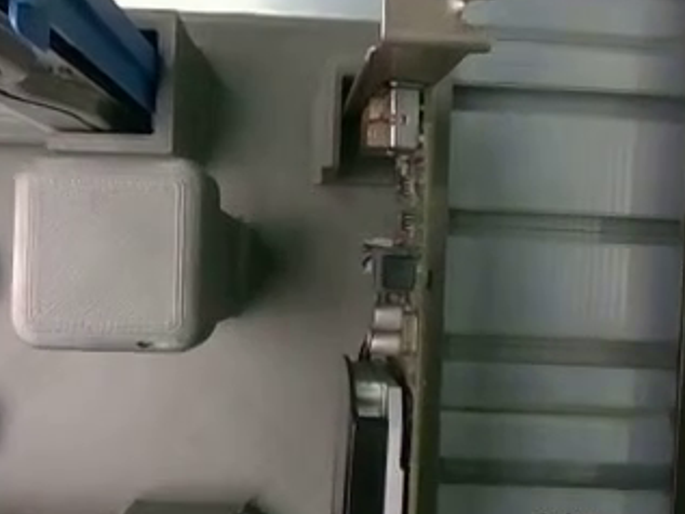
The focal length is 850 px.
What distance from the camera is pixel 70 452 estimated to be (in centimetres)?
26.2

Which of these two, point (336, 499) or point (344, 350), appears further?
point (344, 350)

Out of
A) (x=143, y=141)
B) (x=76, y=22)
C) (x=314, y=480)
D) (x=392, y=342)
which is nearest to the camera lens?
(x=76, y=22)

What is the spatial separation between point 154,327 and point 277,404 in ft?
0.473

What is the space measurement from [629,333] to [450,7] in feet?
0.516

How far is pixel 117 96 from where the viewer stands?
0.675 feet

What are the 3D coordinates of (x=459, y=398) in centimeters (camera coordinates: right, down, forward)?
(3.7, 4.5, 26.9)

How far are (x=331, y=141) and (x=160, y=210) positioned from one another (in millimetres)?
105

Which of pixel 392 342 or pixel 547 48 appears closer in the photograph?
pixel 392 342

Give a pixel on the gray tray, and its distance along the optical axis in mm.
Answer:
(102,456), 262 mm

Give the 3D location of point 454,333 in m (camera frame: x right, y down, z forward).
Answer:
(0.036, 0.024, 0.269)

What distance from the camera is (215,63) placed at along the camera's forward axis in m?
0.266

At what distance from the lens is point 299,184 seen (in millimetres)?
264

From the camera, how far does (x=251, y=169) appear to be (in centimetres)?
26.4

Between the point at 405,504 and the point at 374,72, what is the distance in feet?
0.309

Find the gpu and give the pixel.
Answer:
[370,456]

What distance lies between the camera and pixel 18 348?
0.262 metres

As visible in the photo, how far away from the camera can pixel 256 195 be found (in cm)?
26.4

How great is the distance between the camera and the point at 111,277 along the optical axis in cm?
12.3
